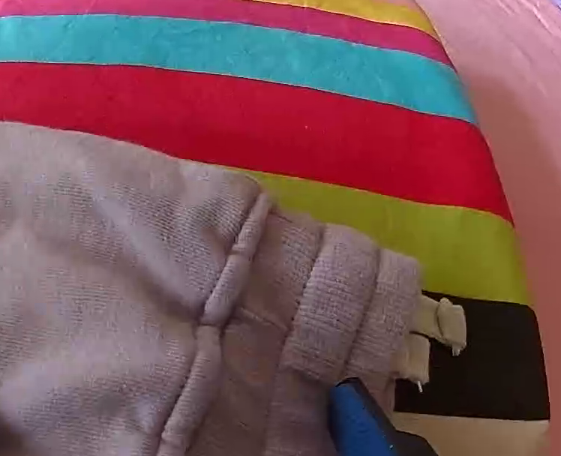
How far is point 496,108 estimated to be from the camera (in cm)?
44.9

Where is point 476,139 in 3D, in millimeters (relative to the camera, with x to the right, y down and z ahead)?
(105, -47, 225)

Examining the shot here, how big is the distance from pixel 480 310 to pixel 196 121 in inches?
5.44

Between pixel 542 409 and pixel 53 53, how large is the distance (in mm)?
283

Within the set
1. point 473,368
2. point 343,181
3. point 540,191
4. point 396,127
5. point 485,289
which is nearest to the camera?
point 473,368

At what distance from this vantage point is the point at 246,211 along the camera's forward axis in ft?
0.409

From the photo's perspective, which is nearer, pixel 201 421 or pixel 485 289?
pixel 201 421

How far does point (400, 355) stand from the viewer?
0.122 metres

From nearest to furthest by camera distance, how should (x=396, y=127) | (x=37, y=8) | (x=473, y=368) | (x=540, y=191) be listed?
(x=473, y=368)
(x=396, y=127)
(x=37, y=8)
(x=540, y=191)

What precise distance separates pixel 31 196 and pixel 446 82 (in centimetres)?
23.4

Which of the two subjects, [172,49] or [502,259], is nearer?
[502,259]

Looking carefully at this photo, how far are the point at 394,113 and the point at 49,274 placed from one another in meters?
0.178

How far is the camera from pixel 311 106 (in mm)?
215

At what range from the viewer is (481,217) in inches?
7.34

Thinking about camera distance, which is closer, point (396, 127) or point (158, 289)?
point (158, 289)

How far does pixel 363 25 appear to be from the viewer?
11.33 inches

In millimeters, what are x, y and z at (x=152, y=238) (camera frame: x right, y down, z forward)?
(-33, 3, 117)

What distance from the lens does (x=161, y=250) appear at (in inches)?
4.55

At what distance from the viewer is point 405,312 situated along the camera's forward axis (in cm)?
12.3

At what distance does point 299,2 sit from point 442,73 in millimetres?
108

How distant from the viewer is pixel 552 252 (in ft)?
1.059

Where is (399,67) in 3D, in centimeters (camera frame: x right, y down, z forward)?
(7.4, -9.4, 25.7)

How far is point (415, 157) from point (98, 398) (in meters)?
0.167
